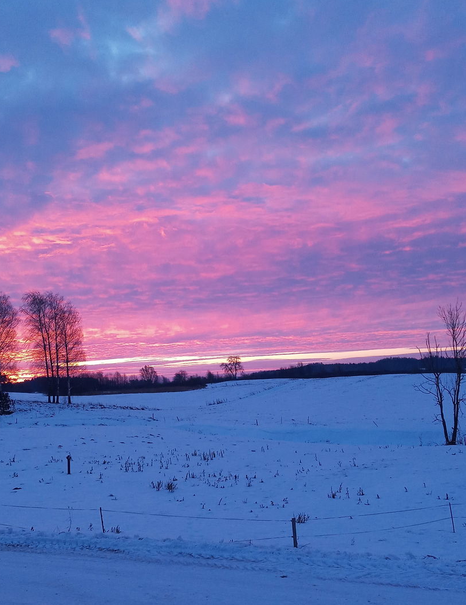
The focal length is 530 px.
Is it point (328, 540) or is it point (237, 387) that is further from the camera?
point (237, 387)

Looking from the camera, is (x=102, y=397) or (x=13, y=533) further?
(x=102, y=397)

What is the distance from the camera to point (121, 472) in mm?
19050

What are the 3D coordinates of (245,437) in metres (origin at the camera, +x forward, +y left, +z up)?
(29.78, -0.70, -7.74)

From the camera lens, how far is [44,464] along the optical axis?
20.6 meters

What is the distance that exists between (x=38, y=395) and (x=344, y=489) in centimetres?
6241

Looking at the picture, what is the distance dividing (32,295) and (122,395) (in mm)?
23584

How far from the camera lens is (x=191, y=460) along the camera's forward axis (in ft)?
69.9

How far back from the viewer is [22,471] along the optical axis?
1963 cm

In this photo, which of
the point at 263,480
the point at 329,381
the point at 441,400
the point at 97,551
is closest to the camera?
the point at 97,551

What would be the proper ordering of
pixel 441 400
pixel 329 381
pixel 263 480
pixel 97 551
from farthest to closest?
pixel 329 381, pixel 441 400, pixel 263 480, pixel 97 551

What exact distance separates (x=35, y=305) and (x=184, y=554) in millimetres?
50023

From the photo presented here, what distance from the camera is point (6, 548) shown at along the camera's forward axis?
424 inches

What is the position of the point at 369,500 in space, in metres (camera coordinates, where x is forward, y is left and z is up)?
(14.37, -3.78, -5.49)

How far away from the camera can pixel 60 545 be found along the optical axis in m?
10.9

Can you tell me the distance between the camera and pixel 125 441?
1039 inches

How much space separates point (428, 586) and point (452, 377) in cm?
5170

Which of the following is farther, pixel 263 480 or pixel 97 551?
pixel 263 480

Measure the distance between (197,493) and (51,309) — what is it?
44.7 m

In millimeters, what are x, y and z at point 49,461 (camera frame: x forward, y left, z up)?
(20970, 7349, -6426)

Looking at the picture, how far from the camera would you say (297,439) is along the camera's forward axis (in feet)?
109

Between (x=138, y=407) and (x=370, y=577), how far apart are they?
5001 centimetres

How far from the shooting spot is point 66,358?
56.4 m
